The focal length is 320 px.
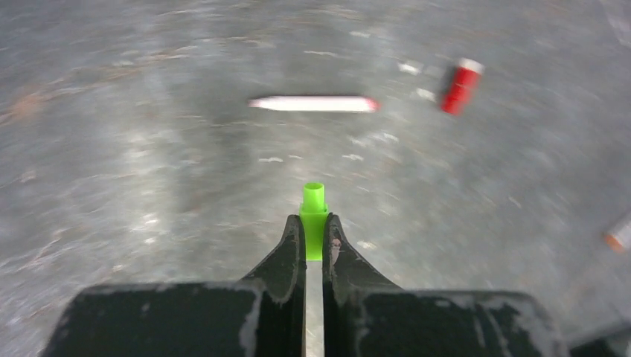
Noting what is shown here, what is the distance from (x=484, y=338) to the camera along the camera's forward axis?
0.100 ft

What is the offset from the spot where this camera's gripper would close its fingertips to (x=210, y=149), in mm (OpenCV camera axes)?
(-67, -37, 52)

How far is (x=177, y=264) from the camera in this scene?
21.6 centimetres

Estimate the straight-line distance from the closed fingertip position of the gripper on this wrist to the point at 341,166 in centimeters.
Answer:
9.6

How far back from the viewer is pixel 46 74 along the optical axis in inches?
6.35

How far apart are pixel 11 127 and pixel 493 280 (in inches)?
16.49

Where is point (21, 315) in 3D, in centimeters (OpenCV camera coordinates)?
(-17.8, 8.1, 19.0)

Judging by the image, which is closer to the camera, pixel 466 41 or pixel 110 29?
pixel 110 29

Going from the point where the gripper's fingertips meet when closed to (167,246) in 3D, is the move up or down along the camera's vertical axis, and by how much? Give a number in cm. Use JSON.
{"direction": "down", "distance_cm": 2.5}

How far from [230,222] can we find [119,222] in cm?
6.6

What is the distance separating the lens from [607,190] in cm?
38.3

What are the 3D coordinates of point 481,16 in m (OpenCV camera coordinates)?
(0.124, -0.125, 0.245)

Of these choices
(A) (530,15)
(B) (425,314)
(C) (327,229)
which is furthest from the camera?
(A) (530,15)

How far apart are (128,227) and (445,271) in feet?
0.910

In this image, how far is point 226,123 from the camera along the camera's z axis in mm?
200

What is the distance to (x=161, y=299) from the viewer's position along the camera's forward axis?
33 mm

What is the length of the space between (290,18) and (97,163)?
0.142m

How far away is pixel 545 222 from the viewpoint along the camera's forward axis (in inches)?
13.97

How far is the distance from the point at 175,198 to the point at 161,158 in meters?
0.028

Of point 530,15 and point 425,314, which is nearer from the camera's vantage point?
point 425,314

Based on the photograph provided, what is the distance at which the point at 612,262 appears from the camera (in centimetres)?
43.9

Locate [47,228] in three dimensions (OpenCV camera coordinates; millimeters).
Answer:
(-156, 28, 182)

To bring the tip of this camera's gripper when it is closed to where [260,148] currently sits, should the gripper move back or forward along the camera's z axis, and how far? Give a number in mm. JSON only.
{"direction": "forward", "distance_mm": 64}

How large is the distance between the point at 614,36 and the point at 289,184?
0.344 metres

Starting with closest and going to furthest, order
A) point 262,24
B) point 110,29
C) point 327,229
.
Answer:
point 327,229, point 110,29, point 262,24

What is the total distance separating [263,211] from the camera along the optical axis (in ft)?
0.745

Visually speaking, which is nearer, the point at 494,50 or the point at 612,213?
the point at 494,50
